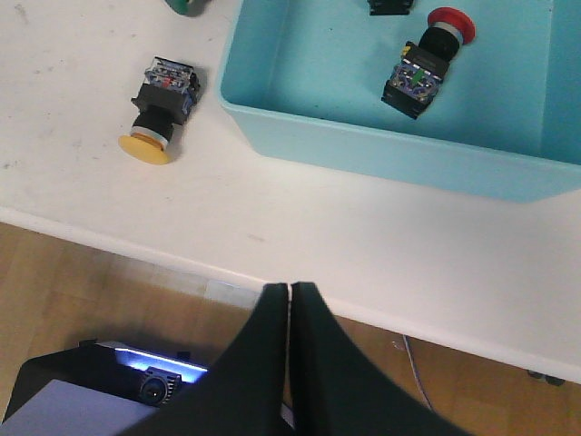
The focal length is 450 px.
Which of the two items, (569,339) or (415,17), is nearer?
(569,339)

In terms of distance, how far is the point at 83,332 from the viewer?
101.9 cm

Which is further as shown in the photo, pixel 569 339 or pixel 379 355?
pixel 379 355

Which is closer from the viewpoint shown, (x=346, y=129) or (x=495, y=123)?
(x=346, y=129)

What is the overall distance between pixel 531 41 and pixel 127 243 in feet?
1.183

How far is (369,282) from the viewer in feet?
1.100

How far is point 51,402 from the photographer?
0.745 meters

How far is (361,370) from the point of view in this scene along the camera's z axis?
7.5 centimetres

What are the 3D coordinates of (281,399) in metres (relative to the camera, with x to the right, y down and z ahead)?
(-0.001, 0.029, 0.068)

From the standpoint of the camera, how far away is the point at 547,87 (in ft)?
1.155

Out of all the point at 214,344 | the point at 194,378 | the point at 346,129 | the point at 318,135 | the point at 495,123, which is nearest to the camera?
the point at 346,129

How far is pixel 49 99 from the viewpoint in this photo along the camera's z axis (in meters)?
0.378

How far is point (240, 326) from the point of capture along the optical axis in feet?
3.323

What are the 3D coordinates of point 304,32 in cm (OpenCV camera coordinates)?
(1.4, -14.6, 37.6)

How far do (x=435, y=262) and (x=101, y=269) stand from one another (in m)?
0.900

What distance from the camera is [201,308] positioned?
40.20 inches

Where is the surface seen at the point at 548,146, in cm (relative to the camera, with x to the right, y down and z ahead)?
(19.2, -4.5, 33.2)

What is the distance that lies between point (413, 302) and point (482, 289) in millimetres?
51

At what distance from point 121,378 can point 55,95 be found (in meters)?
0.656

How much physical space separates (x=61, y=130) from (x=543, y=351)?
0.407 meters

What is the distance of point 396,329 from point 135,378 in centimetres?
69.5

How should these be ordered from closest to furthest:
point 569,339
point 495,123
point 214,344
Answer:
point 569,339 → point 495,123 → point 214,344

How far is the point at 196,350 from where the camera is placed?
1.006 meters
